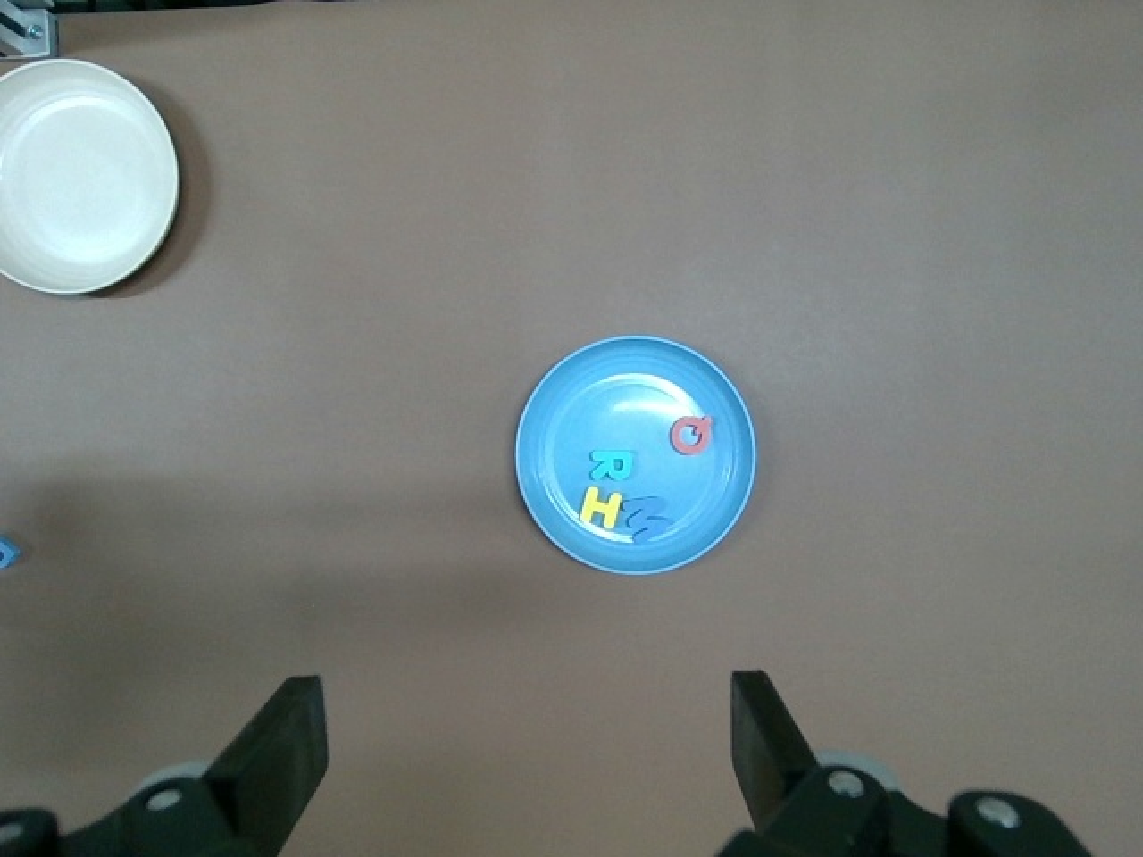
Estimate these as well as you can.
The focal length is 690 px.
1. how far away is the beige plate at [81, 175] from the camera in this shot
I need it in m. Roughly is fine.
0.60
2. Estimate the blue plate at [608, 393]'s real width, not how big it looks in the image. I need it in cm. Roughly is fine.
20
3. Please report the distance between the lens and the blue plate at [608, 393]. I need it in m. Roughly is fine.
0.59
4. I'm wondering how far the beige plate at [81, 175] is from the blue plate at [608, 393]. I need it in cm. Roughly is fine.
50
